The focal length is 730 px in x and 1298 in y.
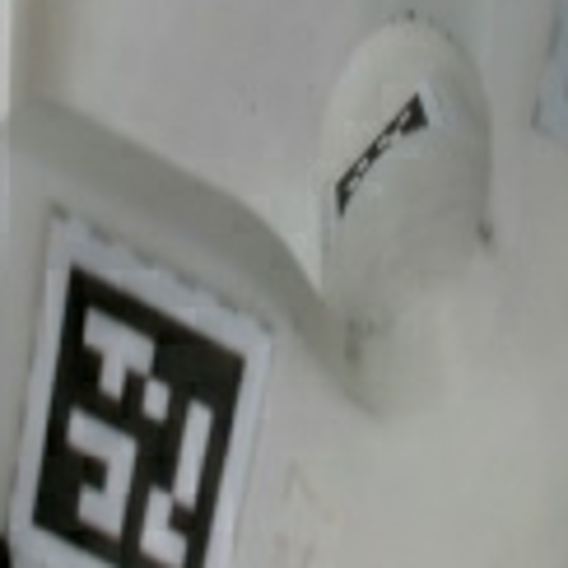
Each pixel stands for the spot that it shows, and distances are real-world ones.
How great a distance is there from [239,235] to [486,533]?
0.033m

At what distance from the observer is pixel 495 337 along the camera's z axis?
7.9cm

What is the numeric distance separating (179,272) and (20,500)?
0.024 m

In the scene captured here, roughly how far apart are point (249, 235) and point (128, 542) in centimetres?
2.4

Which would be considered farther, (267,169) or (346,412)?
(267,169)

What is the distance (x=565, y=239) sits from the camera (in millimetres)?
77

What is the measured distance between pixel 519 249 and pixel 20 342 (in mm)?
54

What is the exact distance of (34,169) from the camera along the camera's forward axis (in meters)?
0.077

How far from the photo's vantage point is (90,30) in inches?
7.05

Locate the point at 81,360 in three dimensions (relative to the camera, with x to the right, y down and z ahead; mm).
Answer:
(-22, 5, 81)

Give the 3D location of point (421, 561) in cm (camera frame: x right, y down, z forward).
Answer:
(1.5, 1.7, 8.3)

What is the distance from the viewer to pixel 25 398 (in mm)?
82

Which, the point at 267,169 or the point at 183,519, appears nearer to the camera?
the point at 183,519

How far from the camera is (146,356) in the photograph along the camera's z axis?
8.1 cm

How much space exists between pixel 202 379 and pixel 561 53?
1.66 inches

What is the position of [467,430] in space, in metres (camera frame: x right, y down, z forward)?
(0.020, 0.009, 0.080)

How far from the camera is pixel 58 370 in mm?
82

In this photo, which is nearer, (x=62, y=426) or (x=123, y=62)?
(x=62, y=426)

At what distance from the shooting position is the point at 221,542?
85mm

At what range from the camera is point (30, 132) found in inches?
3.09
